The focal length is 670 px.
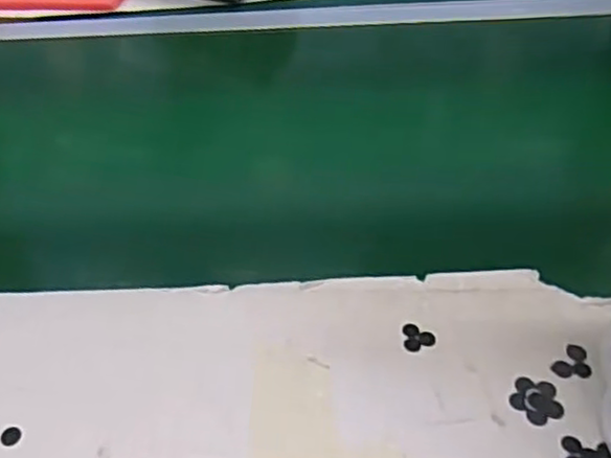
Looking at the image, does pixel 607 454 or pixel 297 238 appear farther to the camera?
pixel 297 238

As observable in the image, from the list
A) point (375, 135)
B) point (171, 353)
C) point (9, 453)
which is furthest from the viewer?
point (375, 135)

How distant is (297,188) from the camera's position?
4.493 ft

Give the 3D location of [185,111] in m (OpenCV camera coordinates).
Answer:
(-0.237, -0.232, 1.293)

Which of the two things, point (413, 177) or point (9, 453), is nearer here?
point (9, 453)

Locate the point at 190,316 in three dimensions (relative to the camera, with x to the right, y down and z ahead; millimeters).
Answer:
(-71, 53, 416)

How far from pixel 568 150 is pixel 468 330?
35.54 inches

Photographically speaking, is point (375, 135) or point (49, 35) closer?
point (49, 35)

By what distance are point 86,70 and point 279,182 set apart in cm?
44.3

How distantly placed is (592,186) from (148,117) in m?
0.823

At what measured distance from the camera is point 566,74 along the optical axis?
1.183m

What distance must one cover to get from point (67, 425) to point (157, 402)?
1.96 inches

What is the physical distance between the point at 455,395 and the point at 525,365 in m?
0.047

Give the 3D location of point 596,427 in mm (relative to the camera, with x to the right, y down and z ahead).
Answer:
(148, 100, 380)

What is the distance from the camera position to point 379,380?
0.392 m

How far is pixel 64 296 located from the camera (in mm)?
410

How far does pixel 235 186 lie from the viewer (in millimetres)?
1370

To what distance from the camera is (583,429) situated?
1.245 ft

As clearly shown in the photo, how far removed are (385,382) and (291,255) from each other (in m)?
1.020

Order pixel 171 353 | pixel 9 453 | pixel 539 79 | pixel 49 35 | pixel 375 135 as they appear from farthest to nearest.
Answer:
pixel 375 135, pixel 539 79, pixel 49 35, pixel 171 353, pixel 9 453

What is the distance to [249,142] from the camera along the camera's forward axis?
1.317 metres

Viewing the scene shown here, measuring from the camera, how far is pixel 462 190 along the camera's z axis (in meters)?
1.330

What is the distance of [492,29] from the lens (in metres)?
1.191
